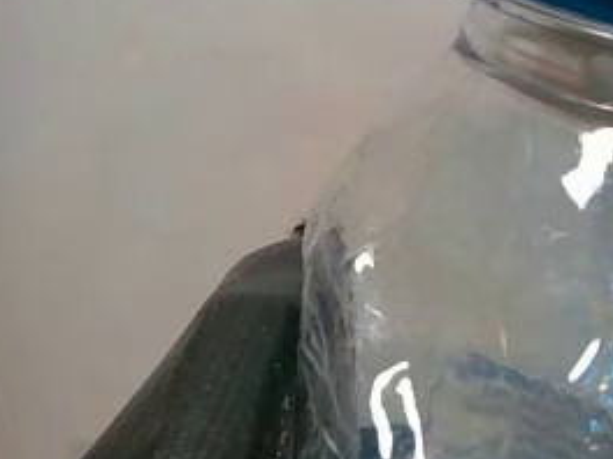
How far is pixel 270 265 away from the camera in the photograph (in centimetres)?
8.2

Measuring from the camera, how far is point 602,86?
0.069 m

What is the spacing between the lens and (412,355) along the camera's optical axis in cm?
7.4

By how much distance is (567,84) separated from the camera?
0.230 feet

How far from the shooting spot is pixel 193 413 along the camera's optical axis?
69 millimetres

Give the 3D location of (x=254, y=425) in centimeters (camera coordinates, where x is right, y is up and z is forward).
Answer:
(-0.3, -1.4, 6.9)

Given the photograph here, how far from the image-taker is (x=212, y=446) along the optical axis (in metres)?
0.067

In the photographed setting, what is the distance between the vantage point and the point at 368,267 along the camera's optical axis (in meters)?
0.077

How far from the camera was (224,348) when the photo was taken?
7.4 centimetres

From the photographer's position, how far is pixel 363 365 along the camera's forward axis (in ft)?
0.242
